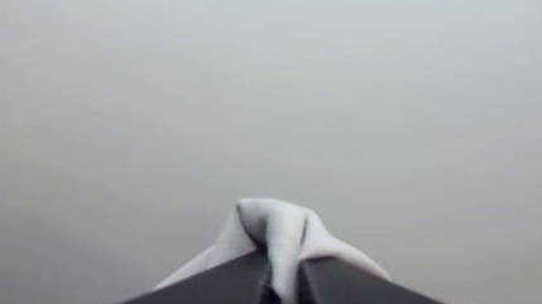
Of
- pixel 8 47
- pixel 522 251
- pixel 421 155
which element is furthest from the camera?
pixel 522 251

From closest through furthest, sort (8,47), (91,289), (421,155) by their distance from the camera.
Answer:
(8,47) → (91,289) → (421,155)

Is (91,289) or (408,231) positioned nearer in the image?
(91,289)

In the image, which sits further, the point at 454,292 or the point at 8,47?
the point at 454,292

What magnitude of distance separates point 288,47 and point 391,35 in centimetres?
19.5

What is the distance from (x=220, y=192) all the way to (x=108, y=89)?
0.248 m

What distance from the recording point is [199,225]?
0.714 m

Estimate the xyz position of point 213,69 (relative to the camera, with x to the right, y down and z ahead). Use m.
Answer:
(-0.092, -0.131, 0.679)

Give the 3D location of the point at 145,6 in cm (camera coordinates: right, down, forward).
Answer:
(-20.0, -22.8, 63.9)

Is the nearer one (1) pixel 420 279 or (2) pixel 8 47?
(2) pixel 8 47

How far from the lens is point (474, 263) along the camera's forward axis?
870mm

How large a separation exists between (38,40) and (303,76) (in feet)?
1.457

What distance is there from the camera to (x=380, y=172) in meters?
0.776

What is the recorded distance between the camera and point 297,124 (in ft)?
2.379

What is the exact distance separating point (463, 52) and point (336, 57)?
27.7cm

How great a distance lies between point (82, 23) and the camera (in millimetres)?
621

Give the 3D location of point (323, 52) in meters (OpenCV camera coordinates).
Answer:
(0.089, -0.169, 0.716)

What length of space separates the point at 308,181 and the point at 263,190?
0.081 metres

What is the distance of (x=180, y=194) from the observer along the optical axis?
699mm

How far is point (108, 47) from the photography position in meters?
0.637

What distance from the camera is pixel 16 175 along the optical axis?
632 mm

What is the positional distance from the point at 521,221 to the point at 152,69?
0.858 meters

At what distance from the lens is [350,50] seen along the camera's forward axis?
2.384 ft
